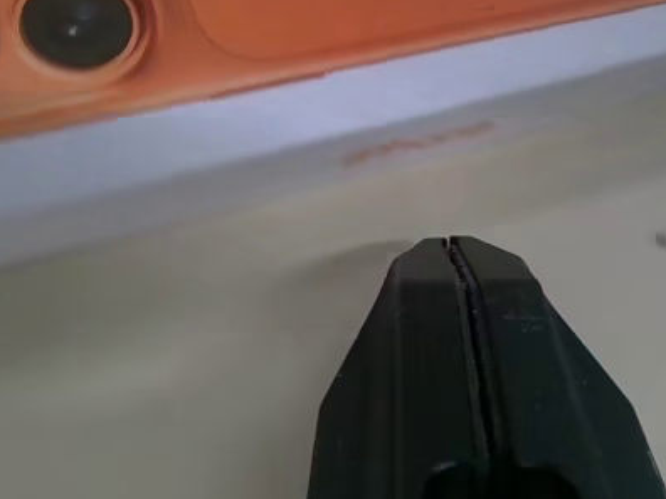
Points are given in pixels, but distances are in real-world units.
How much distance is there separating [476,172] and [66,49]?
0.206 feet

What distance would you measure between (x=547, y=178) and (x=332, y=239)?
0.039m

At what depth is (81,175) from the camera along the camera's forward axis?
0.082 meters

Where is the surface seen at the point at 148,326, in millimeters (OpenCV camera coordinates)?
(-27, 11, 100)

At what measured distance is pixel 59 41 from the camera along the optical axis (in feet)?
0.271

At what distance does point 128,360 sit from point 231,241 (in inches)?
0.88

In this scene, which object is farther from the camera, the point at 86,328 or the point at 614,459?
the point at 86,328

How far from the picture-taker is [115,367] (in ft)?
0.325

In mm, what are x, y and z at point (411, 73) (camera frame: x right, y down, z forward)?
(11, -25, 90)

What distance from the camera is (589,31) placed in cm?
9.4

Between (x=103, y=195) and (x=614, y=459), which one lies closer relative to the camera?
(x=614, y=459)

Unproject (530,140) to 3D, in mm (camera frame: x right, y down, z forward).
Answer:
(34, -19, 111)

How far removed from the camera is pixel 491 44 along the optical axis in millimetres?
91

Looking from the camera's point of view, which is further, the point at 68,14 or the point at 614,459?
the point at 68,14

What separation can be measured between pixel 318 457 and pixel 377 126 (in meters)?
0.045

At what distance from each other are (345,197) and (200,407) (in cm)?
3.7

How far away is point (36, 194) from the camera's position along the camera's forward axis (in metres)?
0.081

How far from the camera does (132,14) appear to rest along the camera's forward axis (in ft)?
0.279

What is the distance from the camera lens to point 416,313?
7.2 centimetres

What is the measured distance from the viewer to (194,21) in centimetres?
8.7

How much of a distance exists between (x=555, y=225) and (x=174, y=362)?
6.7cm
